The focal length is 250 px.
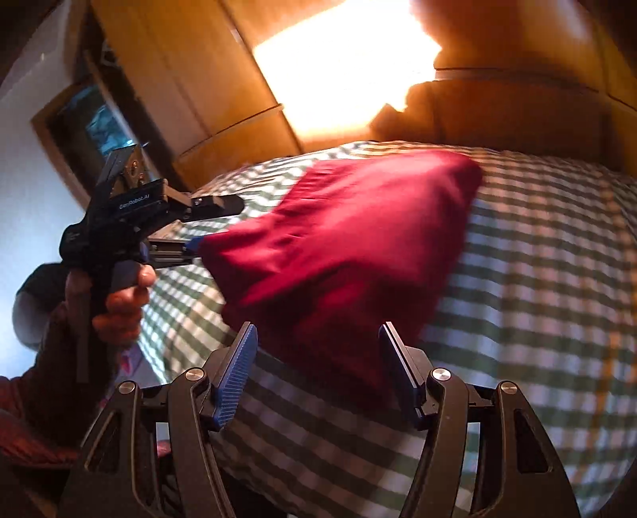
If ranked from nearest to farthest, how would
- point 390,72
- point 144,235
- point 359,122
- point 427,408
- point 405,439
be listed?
point 427,408
point 405,439
point 144,235
point 390,72
point 359,122

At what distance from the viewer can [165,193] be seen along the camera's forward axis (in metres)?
0.126

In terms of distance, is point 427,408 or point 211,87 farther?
point 211,87

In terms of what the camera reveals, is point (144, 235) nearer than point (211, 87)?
Yes

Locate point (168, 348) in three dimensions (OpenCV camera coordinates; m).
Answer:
(-0.208, 0.112, 0.280)

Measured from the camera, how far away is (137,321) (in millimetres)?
166

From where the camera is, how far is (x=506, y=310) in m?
0.151

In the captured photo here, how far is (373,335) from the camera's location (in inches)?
5.75

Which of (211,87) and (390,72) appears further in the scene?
(211,87)

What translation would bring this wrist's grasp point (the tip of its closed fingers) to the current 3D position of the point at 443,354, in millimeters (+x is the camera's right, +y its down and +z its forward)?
(89, 27, 25)

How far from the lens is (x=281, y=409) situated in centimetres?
17.2

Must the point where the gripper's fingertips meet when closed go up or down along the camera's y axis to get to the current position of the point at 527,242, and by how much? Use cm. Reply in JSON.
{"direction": "up", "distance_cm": 6.1}

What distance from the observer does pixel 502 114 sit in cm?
29.0

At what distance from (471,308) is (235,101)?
76.2 centimetres

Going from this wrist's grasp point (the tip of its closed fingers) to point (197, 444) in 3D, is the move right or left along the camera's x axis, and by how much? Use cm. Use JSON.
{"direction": "left", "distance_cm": 3.2}

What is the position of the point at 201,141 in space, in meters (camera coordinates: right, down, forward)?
(-0.463, -0.493, 0.795)

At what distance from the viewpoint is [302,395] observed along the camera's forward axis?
17.6 cm

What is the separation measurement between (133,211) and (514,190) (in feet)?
1.233

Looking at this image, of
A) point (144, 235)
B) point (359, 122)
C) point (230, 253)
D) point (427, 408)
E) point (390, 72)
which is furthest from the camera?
point (359, 122)

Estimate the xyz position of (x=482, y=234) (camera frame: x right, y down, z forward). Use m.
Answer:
(0.163, -0.032, 0.205)

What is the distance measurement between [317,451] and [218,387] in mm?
120

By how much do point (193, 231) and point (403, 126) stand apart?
51.0 cm

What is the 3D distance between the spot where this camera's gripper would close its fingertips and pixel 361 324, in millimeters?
30

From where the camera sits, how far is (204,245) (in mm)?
211

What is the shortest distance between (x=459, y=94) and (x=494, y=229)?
31.6 centimetres

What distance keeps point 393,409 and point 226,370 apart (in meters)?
0.123

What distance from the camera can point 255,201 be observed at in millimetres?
438
